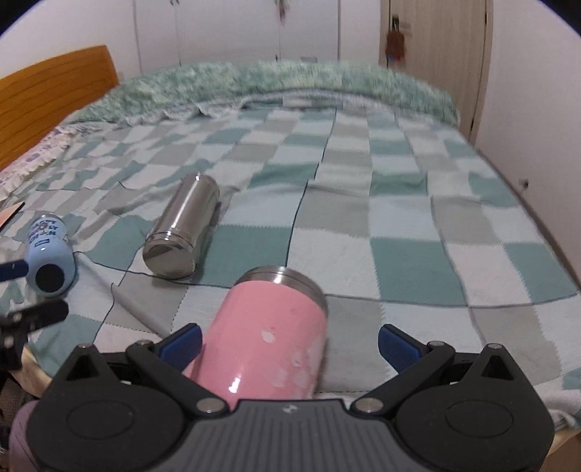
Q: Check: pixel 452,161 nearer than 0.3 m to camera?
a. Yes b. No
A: b. No
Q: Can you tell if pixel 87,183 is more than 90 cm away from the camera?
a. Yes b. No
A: b. No
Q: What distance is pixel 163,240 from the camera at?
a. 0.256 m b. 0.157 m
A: a. 0.256 m
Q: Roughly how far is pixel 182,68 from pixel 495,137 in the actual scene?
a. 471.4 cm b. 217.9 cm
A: b. 217.9 cm
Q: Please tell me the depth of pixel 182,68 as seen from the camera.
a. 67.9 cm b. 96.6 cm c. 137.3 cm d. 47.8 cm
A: b. 96.6 cm
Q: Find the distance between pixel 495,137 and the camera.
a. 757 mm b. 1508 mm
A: b. 1508 mm
